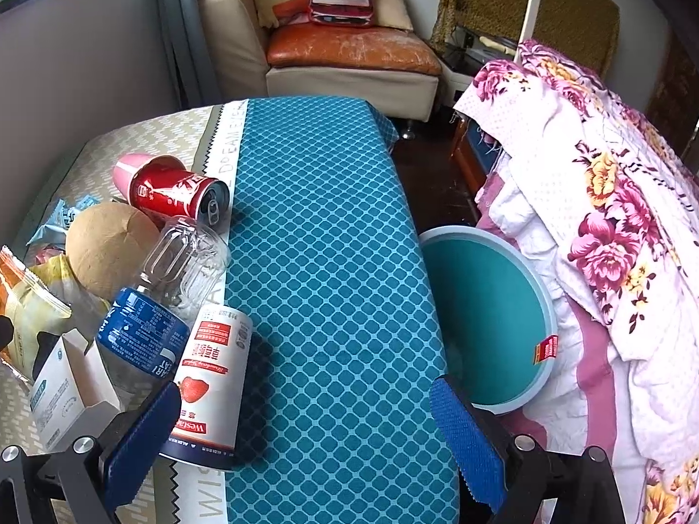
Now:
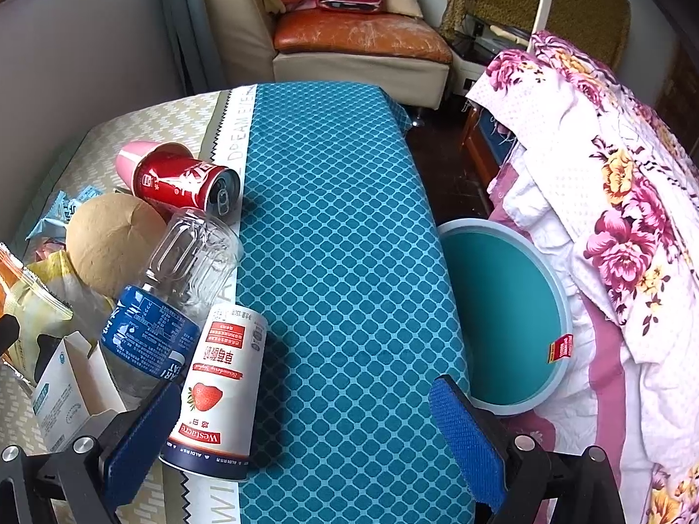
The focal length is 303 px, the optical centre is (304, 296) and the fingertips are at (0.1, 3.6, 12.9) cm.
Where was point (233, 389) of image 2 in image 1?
[219, 383]
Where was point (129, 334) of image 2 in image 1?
[123, 331]
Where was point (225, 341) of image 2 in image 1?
[212, 338]
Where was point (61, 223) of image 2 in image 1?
[61, 229]
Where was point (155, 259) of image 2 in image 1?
[149, 263]
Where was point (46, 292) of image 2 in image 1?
[46, 292]
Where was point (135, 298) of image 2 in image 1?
[129, 298]
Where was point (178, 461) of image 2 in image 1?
[166, 449]
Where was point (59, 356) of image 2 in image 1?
[57, 353]
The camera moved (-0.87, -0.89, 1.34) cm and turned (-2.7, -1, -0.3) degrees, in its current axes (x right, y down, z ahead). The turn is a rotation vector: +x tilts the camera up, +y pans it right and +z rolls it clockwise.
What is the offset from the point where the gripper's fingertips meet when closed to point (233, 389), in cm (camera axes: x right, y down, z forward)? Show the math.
In image 1: (219, 383)
Lens distortion: small
Without the rotation = (219, 383) rotated by (2.7, 1, 0.3) degrees = (225, 367)
Disparity in y = 367 - 389 = -22 px
Pixels from centre = 367 - 296 = 71 px
Depth = (focal length × move down - pixels from centre × move ahead) / disparity = (303 × (-0.89) - 71 × 1.34) / (-22) = (-269.67 - 95.14) / (-22) = -364.81 / (-22) = 16.6 cm
Right of the camera ≈ -4.1 cm
Down from the camera ≈ 5.4 cm
Offset = (right, down, depth) - fingertips = (-4.1, 5.4, 16.6) - (0.1, 3.6, 12.9) = (-4.2, 1.8, 3.7) cm
Is that point where the fingertips would close? no
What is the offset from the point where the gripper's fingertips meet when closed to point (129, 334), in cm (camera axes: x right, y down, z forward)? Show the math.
In image 1: (123, 331)
Lens distortion: large, but it mostly cancels out here
Without the rotation = (123, 331) rotated by (2.7, 1, 0.3) degrees = (131, 315)
Disparity in y = 315 - 334 = -19 px
Pixels from centre = 315 - 296 = 19 px
Depth = (focal length × move down - pixels from centre × move ahead) / disparity = (303 × (-0.89) - 19 × 1.34) / (-19) = (-269.67 - 25.46) / (-19) = -295.13 / (-19) = 15.5 cm
Right of the camera ≈ -10.2 cm
Down from the camera ≈ 2.3 cm
Offset = (right, down, depth) - fingertips = (-10.2, 2.3, 15.5) - (0.1, 3.6, 12.9) = (-10.3, -1.3, 2.6) cm
Is that point where the fingertips would close? no
